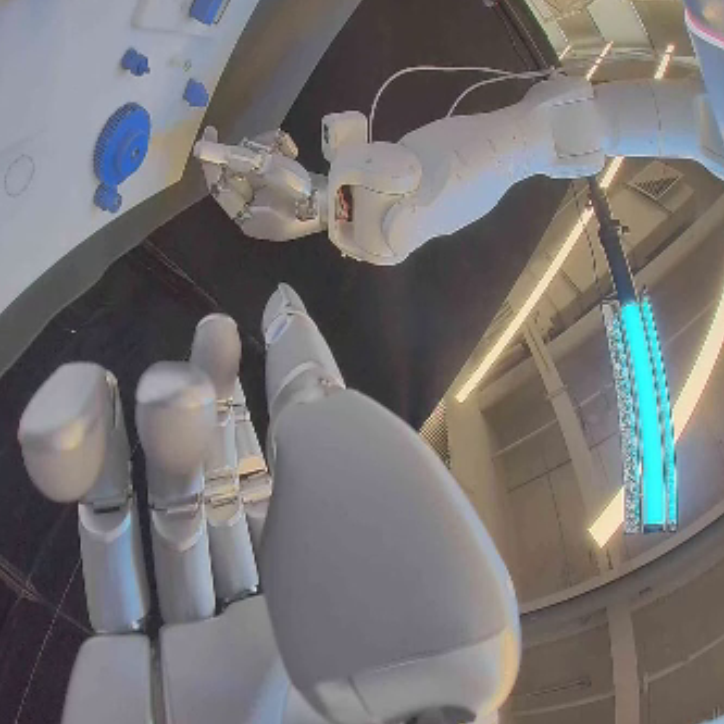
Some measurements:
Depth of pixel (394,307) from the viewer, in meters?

1.231 m

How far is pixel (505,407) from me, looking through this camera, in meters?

2.963 m

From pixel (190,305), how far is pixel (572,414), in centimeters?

261.9 cm

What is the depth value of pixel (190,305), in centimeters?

74.8 cm

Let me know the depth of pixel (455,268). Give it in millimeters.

1238 mm

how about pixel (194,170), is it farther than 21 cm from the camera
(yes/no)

Yes

